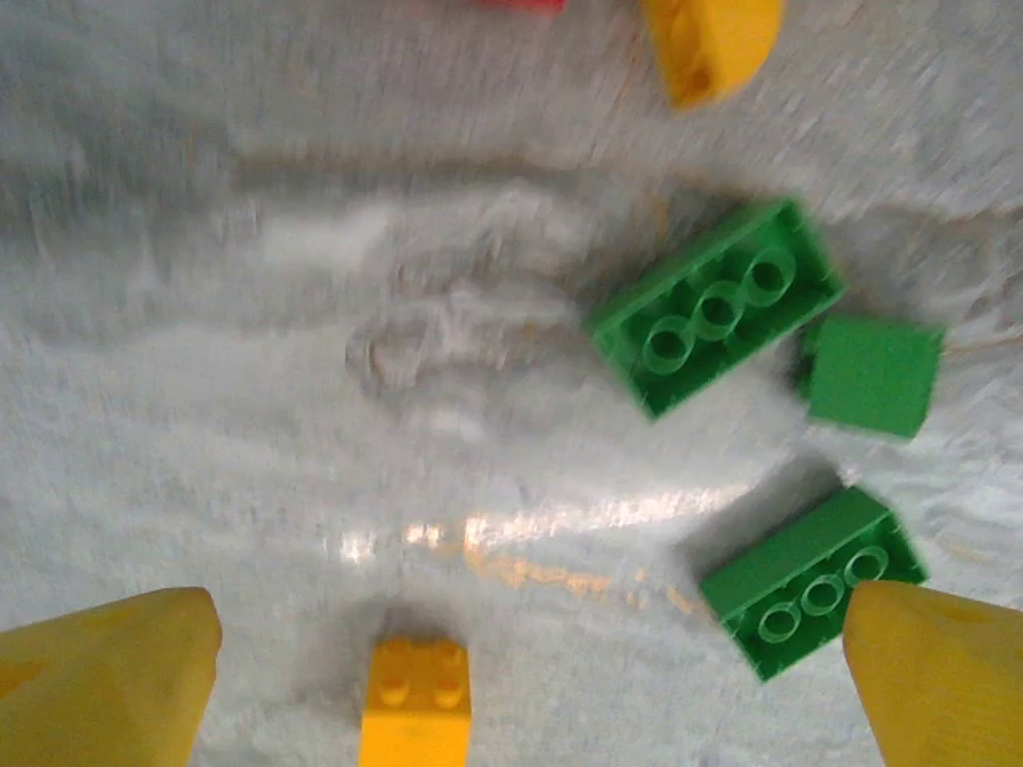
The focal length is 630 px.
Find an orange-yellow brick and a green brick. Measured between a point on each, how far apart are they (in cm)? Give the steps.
Orange-yellow brick: at (417, 718), depth: about 18.0 cm
Green brick: at (779, 598), depth: about 19.8 cm
Gap across the image: about 11.6 cm
Depth gap = 19.8 - 18.0 = 1.8 cm
Distance = sqrt(gap across the image^2 + depth gap^2) = sqrt(11.6^2 + 1.8^2) = 11.7 cm
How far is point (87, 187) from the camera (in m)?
0.162
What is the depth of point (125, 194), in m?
0.164
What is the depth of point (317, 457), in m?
0.189
